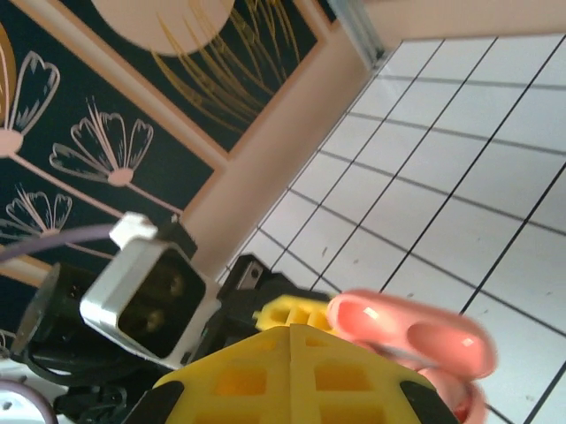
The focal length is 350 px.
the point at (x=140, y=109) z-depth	59.2 centimeters.
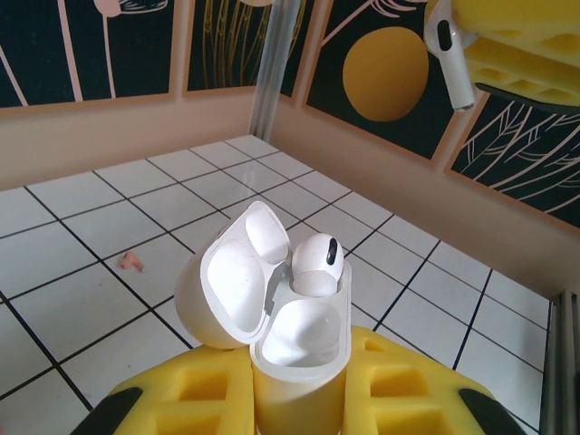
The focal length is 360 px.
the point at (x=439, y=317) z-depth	50.2 centimeters.
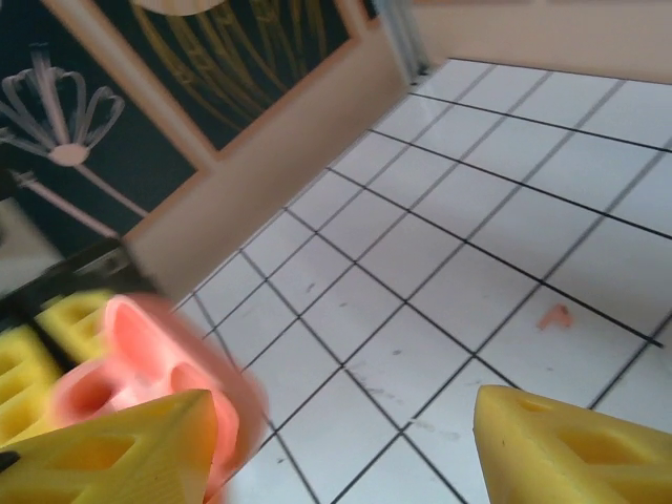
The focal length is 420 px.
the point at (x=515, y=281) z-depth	42.2 centimeters.
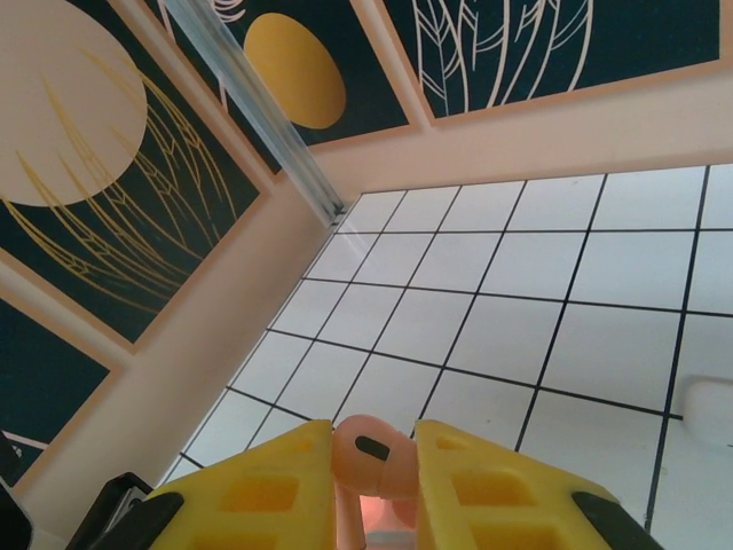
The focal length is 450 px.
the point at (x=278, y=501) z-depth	7.1 centimeters.
